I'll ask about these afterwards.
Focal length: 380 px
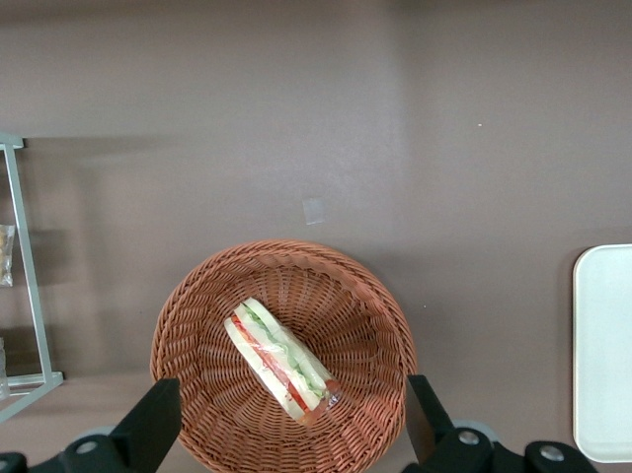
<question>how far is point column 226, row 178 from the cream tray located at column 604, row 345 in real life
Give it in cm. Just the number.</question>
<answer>49.7</answer>
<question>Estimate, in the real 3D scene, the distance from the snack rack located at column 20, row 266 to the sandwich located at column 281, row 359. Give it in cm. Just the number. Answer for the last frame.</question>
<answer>37.3</answer>
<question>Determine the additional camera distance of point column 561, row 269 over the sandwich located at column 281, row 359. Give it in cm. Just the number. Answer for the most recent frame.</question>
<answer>7.0</answer>
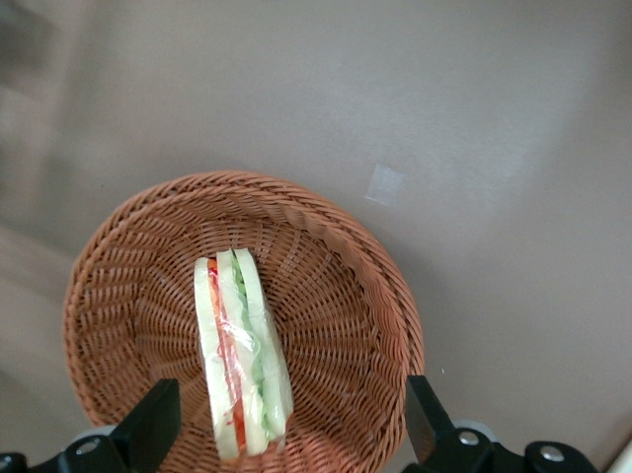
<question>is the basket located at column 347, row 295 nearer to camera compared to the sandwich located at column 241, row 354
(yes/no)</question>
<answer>No</answer>
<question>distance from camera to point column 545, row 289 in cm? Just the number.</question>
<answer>32.9</answer>
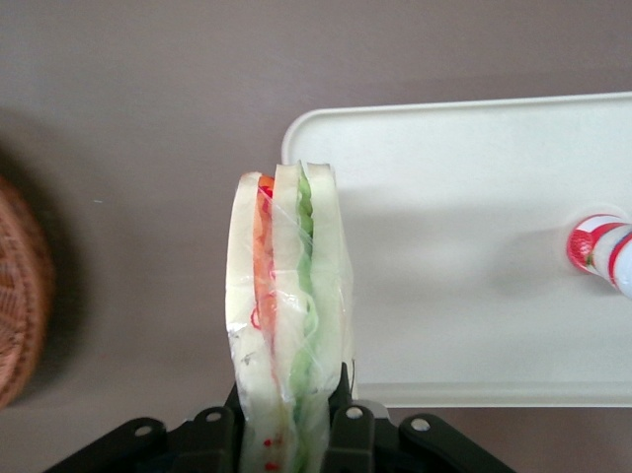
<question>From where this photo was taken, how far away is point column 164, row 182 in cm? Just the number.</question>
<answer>33.0</answer>
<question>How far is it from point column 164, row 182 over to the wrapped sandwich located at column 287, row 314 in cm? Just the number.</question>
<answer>25.7</answer>
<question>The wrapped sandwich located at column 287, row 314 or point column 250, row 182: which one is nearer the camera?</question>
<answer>wrapped sandwich located at column 287, row 314</answer>
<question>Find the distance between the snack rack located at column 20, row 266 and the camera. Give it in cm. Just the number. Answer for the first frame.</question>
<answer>48.9</answer>
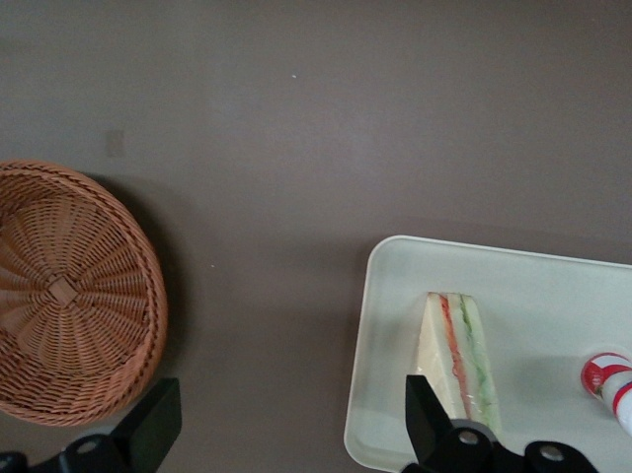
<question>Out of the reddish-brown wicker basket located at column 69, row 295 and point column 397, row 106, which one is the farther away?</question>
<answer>reddish-brown wicker basket located at column 69, row 295</answer>
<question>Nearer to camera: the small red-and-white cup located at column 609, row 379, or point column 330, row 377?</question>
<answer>small red-and-white cup located at column 609, row 379</answer>
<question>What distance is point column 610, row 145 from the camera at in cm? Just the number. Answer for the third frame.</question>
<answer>29.4</answer>
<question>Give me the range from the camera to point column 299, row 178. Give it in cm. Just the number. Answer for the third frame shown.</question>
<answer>14.4</answer>
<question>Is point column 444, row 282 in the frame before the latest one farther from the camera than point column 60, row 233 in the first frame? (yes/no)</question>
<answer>No</answer>
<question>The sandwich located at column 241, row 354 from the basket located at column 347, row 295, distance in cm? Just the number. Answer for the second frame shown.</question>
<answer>10.8</answer>
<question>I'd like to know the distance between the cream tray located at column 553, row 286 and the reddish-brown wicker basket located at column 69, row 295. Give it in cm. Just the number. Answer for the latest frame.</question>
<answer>53.2</answer>
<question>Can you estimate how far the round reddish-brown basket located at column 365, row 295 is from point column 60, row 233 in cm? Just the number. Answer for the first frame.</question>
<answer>39.2</answer>
